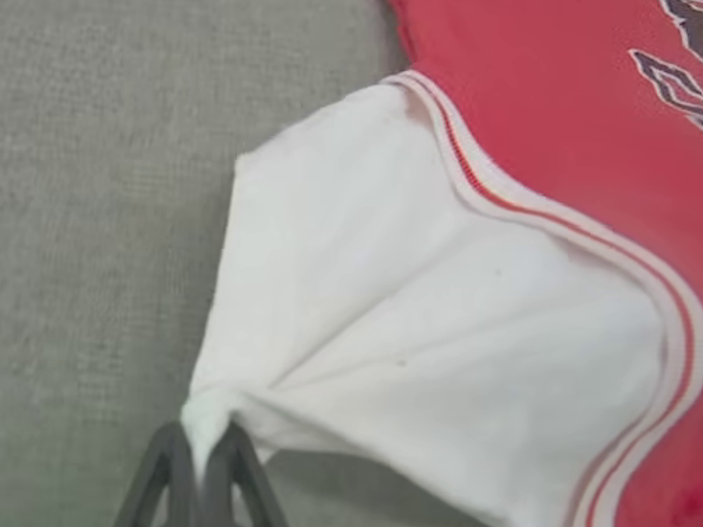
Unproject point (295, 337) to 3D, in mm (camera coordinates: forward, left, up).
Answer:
(136, 11, -15)

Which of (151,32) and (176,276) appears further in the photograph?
(151,32)

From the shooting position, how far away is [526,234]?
0.17 meters

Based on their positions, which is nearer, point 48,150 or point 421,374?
point 421,374

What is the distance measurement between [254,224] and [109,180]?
0.06 metres

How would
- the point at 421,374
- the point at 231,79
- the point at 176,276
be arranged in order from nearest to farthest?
the point at 421,374, the point at 176,276, the point at 231,79

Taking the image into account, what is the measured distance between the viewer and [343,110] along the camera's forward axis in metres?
0.18

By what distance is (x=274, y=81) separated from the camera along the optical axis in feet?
0.74

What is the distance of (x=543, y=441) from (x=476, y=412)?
0.68 inches

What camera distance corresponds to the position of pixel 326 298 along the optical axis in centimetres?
14.4

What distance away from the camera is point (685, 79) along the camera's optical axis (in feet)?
0.86

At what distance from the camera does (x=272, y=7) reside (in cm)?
25.0

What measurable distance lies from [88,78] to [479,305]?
138 millimetres

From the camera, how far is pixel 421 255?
157 millimetres

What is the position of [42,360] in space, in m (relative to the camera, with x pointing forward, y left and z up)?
(0.150, 0.073, -0.023)

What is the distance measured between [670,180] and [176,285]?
14.3 centimetres

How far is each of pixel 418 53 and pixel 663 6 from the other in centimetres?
12.1

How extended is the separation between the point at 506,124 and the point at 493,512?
11.4 cm

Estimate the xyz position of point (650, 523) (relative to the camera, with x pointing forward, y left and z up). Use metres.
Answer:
(0.157, -0.064, -0.057)

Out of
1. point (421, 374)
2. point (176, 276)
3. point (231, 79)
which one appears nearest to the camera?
point (421, 374)

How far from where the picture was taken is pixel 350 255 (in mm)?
153

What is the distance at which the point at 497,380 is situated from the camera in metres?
0.14

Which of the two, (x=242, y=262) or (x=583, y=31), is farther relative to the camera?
(x=583, y=31)
